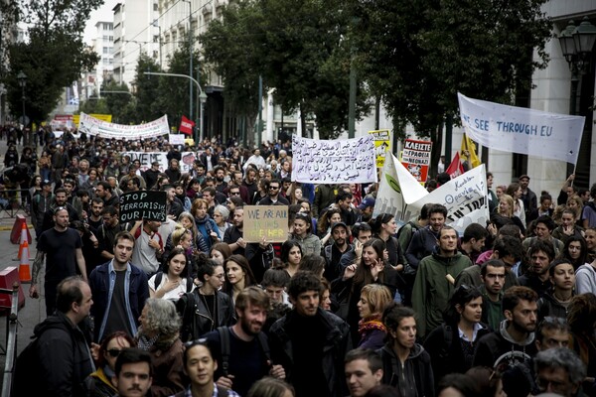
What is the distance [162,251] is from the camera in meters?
10.4

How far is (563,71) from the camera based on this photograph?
22984 millimetres

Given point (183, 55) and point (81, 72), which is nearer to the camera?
point (81, 72)

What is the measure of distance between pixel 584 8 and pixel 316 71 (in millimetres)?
14741

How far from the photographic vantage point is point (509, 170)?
26500 millimetres

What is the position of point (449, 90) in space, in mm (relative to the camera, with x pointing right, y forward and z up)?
(2994, 18844, 2130)

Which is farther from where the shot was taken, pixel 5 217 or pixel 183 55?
pixel 183 55

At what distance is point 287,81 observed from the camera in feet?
117

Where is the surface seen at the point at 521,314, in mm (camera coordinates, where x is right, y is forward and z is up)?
(1428, 6078, -738)

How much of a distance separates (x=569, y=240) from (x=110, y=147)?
113 ft

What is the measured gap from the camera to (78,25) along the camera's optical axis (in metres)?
50.3

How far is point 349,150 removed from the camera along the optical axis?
15.8 metres

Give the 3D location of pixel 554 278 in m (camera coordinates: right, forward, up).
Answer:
(1.97, 7.30, -0.61)

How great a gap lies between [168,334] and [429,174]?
16.9 metres

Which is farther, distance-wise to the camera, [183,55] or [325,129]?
[183,55]

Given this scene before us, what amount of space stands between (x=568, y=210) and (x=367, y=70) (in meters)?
10.2

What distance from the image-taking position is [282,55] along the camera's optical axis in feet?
119

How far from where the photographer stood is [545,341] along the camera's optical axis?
18.6 feet

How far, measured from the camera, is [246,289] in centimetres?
594

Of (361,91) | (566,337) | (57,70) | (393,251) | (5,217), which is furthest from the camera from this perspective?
(57,70)

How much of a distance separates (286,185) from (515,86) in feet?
18.5

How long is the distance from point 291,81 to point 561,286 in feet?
94.9

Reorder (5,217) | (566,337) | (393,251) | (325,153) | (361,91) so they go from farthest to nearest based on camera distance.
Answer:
(361,91) → (5,217) → (325,153) → (393,251) → (566,337)
